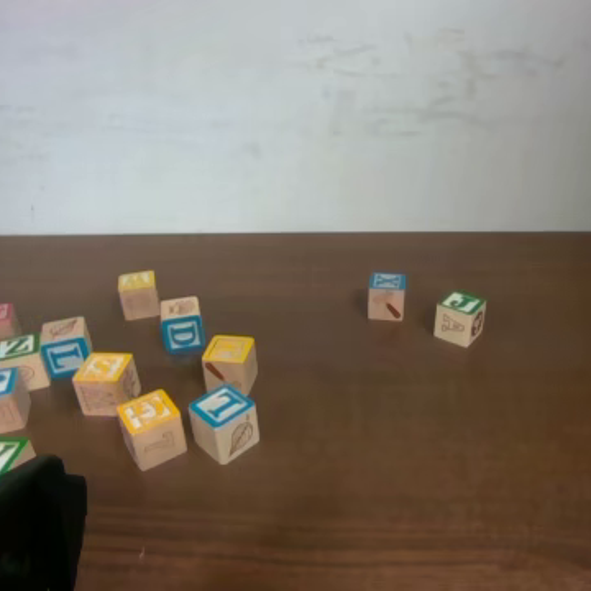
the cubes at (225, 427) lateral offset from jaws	left 6.2 cm
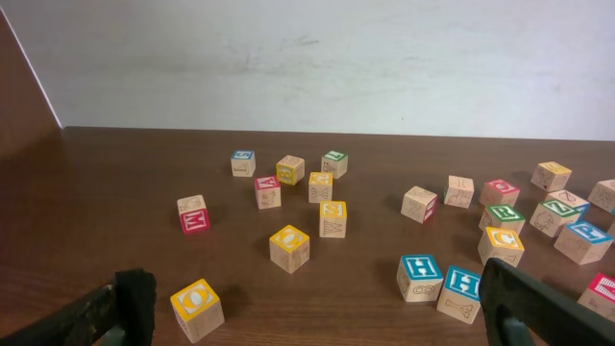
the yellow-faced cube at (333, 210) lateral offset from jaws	right 3.0 cm
